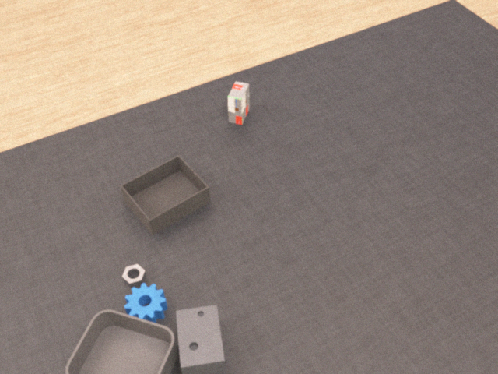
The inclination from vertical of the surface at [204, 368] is 0°.
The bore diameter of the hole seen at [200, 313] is 0.8 cm.
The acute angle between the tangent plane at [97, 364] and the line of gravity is 90°.
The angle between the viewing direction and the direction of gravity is 41°.
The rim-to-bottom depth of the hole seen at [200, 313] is 0.5 cm.
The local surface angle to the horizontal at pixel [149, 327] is 89°.
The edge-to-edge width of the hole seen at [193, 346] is 1.0 cm.
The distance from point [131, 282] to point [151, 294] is 3.7 cm.
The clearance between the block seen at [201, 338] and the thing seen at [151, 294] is 2.3 cm.
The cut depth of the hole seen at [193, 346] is 0.8 cm.
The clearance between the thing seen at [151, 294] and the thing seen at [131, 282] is 1.0 cm.
